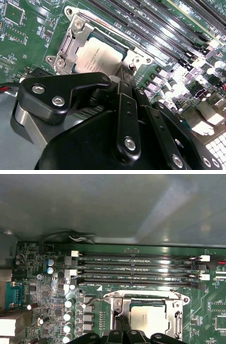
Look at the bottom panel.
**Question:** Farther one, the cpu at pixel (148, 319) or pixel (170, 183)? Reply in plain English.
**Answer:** Comparing how far the cpu at pixel (148, 319) and pixel (170, 183) are from the camera, the farther is the cpu at pixel (148, 319).

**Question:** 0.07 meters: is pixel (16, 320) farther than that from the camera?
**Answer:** yes

